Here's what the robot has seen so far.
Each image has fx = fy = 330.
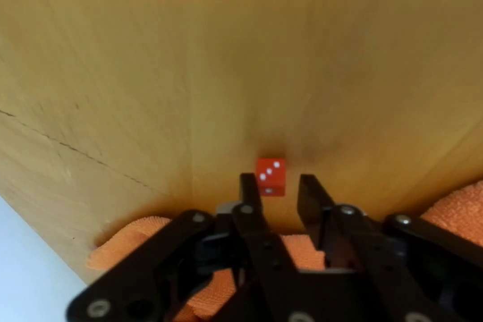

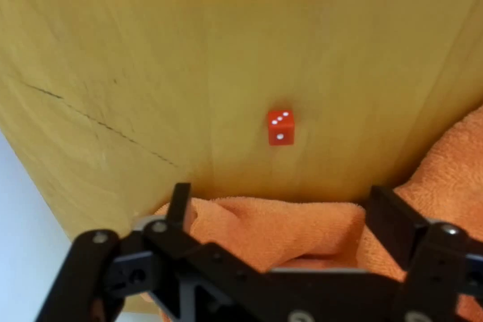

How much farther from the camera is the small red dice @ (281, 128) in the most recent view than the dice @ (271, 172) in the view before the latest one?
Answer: 2.9 centimetres
